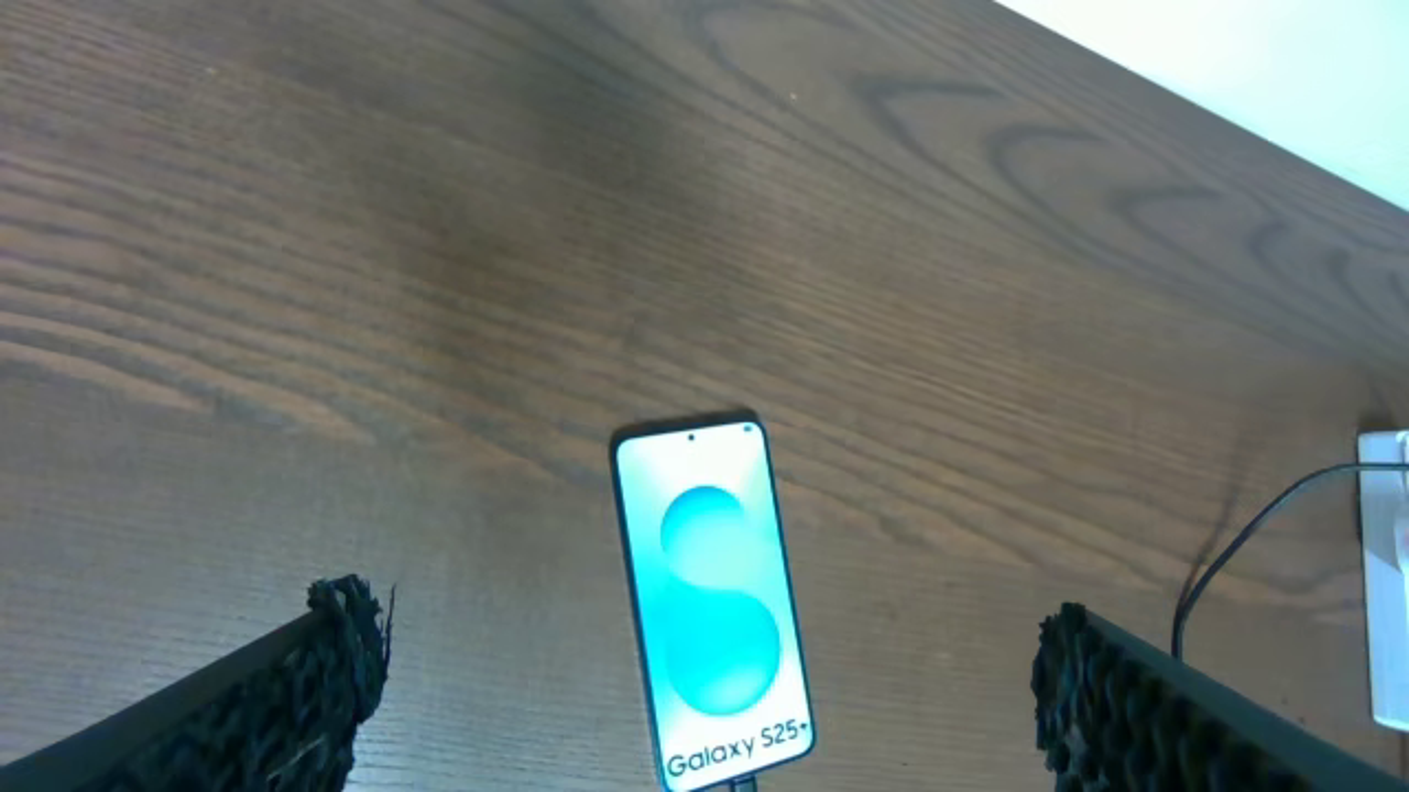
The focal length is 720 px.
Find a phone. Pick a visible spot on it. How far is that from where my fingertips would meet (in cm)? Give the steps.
Where the fingertips would meet: pixel (702, 650), depth ≈ 9.5 cm
Phone: pixel (692, 465), depth ≈ 32.6 cm
Forward = object depth - fingertip depth = 32.6 - 9.5 = 23.1 cm
Right of the fingertips ≈ -0.7 cm
Down from the fingertips ≈ -0.3 cm
Total distance = √(forward² + right² + down²) = √(23.1² + (-0.7)² + (-0.3)²) = 23.1 cm
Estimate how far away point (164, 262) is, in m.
0.271
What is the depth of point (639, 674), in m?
0.313
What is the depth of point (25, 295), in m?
0.255
